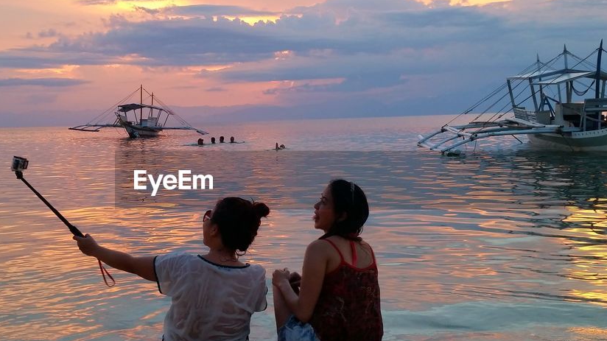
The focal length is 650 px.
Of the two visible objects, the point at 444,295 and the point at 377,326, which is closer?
the point at 377,326

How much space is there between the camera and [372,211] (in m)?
16.8

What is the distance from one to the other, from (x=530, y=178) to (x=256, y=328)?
22.3m

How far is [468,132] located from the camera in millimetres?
47453

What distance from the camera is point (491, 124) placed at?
165ft

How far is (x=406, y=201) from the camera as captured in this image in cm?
1911

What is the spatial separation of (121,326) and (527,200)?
48.5ft

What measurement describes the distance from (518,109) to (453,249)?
43.6m

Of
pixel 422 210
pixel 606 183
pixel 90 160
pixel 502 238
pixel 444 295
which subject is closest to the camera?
pixel 444 295

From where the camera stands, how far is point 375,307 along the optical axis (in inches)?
197

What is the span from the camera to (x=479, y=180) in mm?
26142

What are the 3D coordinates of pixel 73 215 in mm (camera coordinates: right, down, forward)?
(-5891, 1150, 16351)

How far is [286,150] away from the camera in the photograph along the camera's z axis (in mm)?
58575

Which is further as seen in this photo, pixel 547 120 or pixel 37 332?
pixel 547 120

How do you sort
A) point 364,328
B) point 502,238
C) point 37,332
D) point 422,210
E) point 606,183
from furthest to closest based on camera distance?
point 606,183, point 422,210, point 502,238, point 37,332, point 364,328

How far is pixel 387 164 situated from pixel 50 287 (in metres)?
29.5

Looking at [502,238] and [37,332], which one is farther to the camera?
[502,238]

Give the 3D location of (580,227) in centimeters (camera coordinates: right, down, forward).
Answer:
(562, 118, 1377)

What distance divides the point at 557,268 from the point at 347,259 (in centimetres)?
603

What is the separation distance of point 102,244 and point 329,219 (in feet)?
28.3

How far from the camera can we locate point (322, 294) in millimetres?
4870

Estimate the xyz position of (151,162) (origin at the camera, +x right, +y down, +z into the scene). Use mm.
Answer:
(-10347, -549, 43846)

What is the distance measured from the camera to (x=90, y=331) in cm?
685
